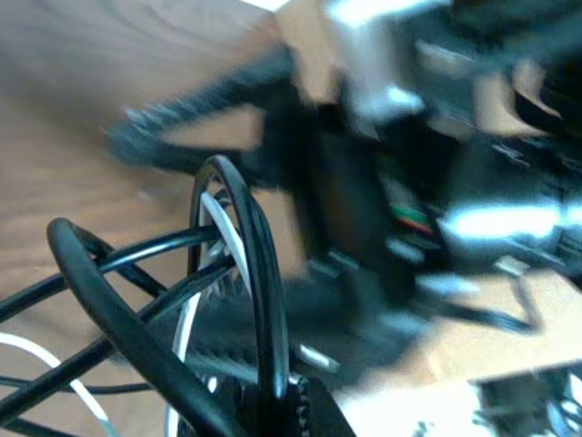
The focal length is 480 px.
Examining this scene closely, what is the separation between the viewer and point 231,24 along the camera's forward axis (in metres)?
0.80

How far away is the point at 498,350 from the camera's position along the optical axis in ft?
2.93

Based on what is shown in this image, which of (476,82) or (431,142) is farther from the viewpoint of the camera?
(431,142)

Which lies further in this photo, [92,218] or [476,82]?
[92,218]

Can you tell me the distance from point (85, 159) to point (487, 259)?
39.3 centimetres

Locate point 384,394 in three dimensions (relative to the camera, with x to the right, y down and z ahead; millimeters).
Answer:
(149, 283, 768)

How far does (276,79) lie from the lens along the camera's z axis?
0.600 feet

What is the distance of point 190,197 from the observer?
0.55 m

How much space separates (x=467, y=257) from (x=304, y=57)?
86.0 centimetres

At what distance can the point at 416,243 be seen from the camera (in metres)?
0.14

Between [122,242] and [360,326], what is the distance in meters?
0.37

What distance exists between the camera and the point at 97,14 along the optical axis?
534 mm

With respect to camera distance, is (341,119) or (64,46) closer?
(341,119)

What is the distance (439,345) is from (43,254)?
0.79 m

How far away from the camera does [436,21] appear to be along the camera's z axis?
0.10 meters

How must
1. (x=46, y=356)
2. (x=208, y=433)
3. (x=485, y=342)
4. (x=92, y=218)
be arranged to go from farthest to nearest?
1. (x=485, y=342)
2. (x=92, y=218)
3. (x=46, y=356)
4. (x=208, y=433)

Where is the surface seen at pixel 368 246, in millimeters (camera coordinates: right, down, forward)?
(21, 8, 132)

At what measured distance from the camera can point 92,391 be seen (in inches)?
14.44

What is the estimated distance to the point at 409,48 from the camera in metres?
0.11

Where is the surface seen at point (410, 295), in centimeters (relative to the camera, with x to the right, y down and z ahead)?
(3.2, 2.1, 13.1)

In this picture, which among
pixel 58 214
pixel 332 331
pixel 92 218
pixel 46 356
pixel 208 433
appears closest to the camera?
pixel 208 433

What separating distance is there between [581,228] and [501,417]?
3.66 metres

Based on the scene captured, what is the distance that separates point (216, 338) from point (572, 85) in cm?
13.3
